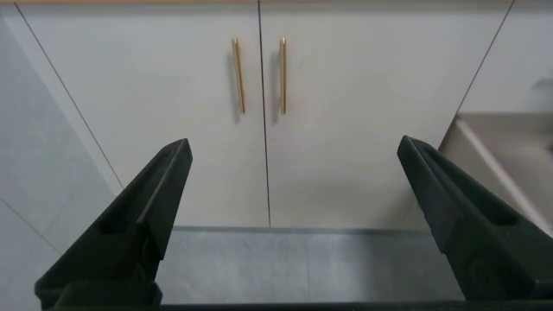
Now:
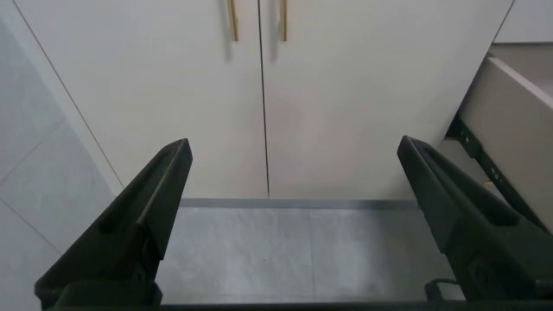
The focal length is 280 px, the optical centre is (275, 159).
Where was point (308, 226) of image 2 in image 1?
[306, 250]
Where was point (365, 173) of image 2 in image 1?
[355, 207]
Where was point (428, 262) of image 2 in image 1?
[412, 285]
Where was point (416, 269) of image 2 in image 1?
[401, 292]
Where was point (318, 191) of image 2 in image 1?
[314, 221]
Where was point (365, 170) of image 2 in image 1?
[356, 205]
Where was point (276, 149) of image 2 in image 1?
[277, 188]
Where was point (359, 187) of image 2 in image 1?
[350, 218]
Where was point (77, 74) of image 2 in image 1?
[107, 132]
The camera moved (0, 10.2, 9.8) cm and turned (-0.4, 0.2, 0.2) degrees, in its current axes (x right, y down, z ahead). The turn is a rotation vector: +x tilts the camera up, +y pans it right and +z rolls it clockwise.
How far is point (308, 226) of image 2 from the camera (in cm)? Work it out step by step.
Match in image 1: (306, 250)
Lens distortion: small
Corrected for the turn = (306, 250) rotated by (0.4, -0.2, -0.2) degrees = (305, 248)
Disparity in y = 248 - 226 = 22 px
Pixels from centre = 248 - 159 = 89 px
Depth = (focal length × move down - pixels from centre × move ahead) / disparity = (280 × 10.2 - 89 × 9.8) / 22 = (2856 - 872.2) / 22 = 1983.8 / 22 = 90.2 cm
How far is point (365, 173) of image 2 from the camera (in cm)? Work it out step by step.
Match in image 1: (355, 207)
Lens distortion: small
Corrected for the turn = (355, 207) rotated by (0.4, -0.2, -0.2) degrees = (354, 205)
Disparity in y = 205 - 173 = 32 px
Pixels from centre = 205 - 159 = 46 px
Depth = (focal length × move down - pixels from centre × move ahead) / disparity = (280 × 10.2 - 46 × 9.8) / 32 = (2856 - 450.8) / 32 = 2405.2 / 32 = 75.2 cm
